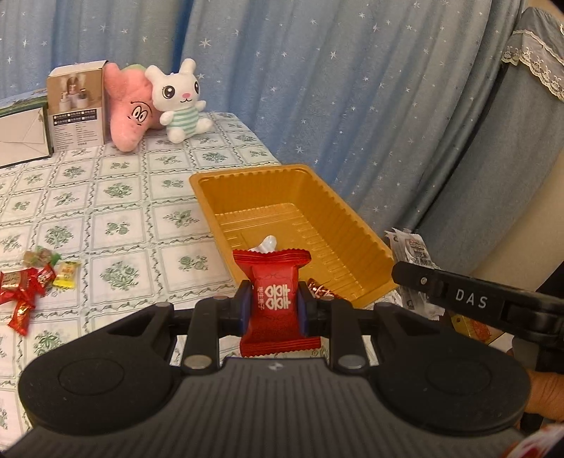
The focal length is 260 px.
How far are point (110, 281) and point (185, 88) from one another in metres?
0.426

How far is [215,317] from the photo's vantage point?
3.37 inches

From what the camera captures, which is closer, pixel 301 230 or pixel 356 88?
pixel 301 230

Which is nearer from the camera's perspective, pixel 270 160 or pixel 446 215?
pixel 270 160

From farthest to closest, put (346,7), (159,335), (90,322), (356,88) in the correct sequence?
(356,88) > (346,7) > (90,322) > (159,335)

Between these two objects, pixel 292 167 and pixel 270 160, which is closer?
pixel 292 167

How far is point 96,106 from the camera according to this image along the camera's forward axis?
42.9 centimetres

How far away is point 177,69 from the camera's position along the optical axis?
629 millimetres

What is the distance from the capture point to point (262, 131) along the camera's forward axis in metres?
0.908

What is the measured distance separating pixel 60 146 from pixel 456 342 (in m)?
0.692

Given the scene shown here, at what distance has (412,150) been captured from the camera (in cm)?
98.9

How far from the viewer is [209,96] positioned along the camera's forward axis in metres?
0.714

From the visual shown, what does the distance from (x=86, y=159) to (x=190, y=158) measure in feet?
0.777

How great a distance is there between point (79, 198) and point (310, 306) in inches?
17.12

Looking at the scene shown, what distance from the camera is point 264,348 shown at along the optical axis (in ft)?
0.431

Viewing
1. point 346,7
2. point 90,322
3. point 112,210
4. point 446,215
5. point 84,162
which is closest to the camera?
point 90,322

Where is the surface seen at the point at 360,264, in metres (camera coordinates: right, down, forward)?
(0.125, 0.061, 0.370)

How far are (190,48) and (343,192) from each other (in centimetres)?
90.9

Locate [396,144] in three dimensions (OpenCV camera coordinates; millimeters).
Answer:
(519, -336, 1015)

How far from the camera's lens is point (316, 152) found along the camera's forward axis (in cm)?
96.5

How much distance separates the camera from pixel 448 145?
0.961m

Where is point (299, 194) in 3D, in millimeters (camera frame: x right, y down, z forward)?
(43, -51, 469)

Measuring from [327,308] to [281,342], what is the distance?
0.047 meters
